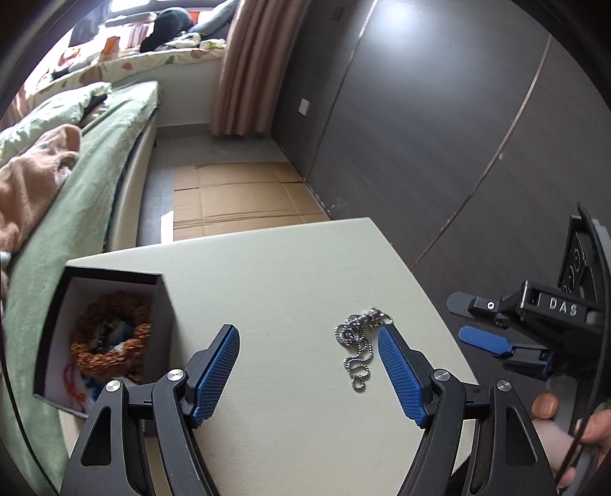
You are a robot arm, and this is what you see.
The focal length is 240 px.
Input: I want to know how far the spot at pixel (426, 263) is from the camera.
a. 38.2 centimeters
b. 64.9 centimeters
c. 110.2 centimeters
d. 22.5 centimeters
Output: b
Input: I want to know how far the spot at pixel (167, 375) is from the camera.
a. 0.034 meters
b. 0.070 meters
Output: b
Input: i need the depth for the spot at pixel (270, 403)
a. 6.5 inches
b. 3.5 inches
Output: a
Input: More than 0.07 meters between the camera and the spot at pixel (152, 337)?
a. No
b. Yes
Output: b
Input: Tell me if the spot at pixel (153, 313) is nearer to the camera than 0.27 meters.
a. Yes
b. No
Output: a
